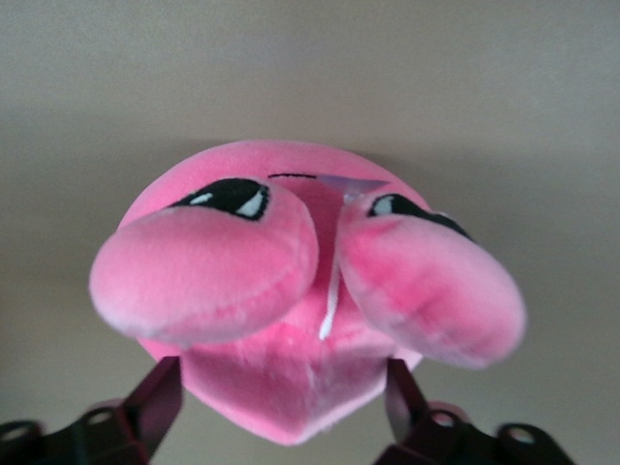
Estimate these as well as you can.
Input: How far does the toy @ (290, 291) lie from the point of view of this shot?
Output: The toy @ (290, 291) lies at roughly 8.5 cm from the camera.
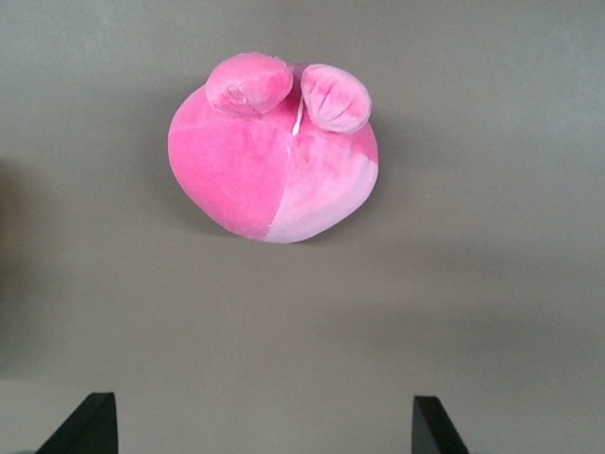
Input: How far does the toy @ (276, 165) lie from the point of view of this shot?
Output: The toy @ (276, 165) lies at roughly 37.5 cm from the camera.
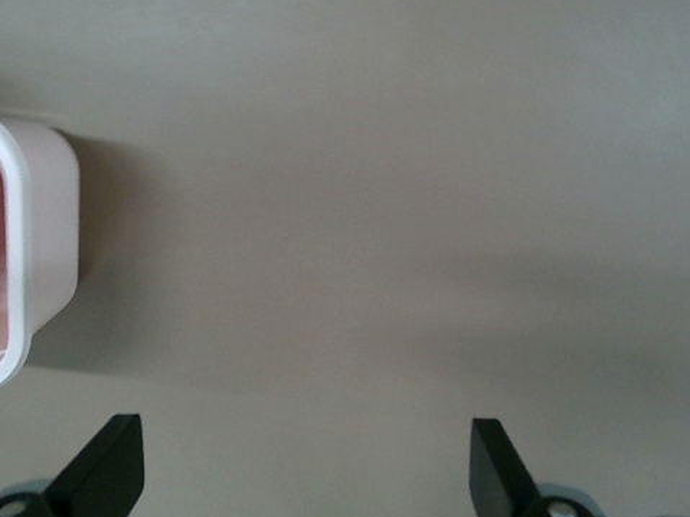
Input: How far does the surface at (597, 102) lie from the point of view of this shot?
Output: The surface at (597, 102) lies at roughly 51.4 cm from the camera.
